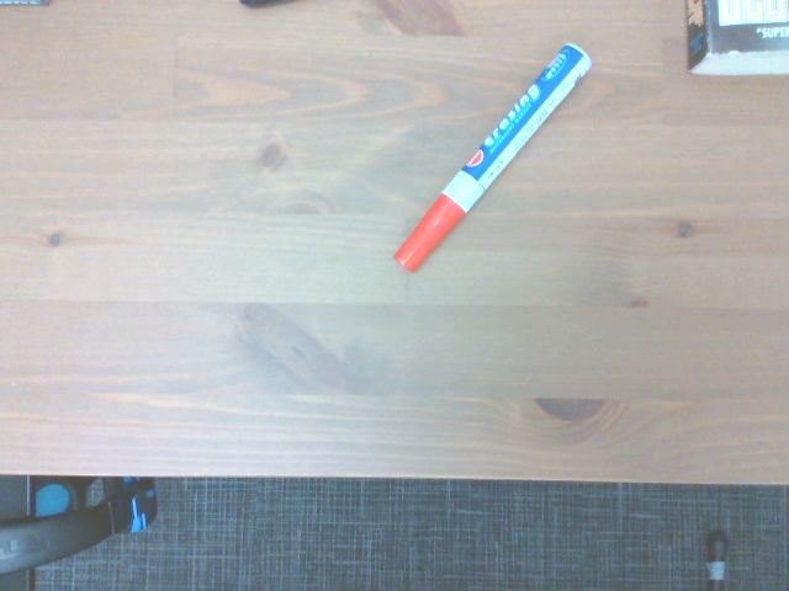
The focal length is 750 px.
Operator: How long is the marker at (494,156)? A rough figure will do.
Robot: approximately 13 cm
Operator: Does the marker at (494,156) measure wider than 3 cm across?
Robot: no
